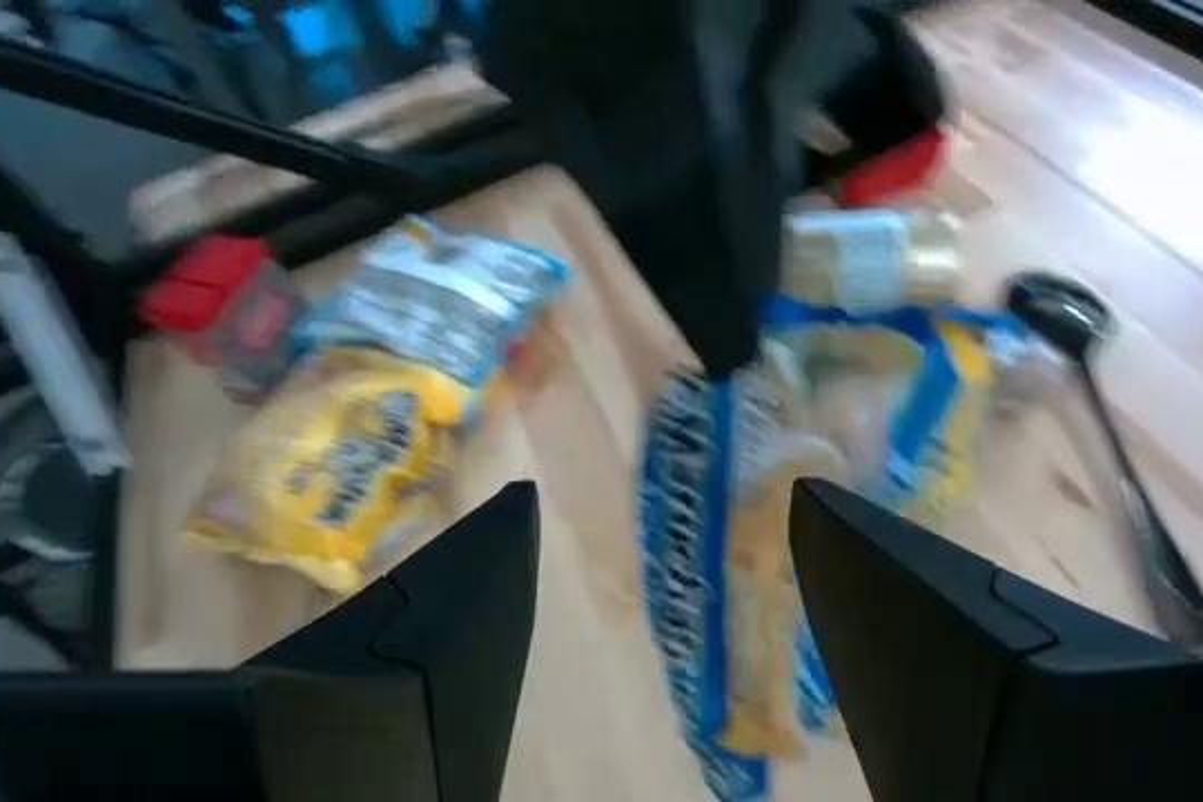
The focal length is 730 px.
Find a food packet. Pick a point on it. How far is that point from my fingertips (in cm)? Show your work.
Where the fingertips would meet: pixel (682, 519), depth ≈ 10.9 cm
Food packet: pixel (315, 502), depth ≈ 34.0 cm
Ahead = object depth - fingertip depth = 34.0 - 10.9 = 23.1 cm
Right of the fingertips ≈ -15.0 cm
Down from the fingertips ≈ 3.2 cm
Total distance = √(ahead² + right² + down²) = √(23.1² + (-15.0)² + 3.2²) = 27.7 cm
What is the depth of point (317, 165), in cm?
46.3
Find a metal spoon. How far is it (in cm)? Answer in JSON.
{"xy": [1057, 308], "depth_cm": 36.6}
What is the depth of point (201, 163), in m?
0.616
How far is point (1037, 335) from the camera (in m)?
0.328
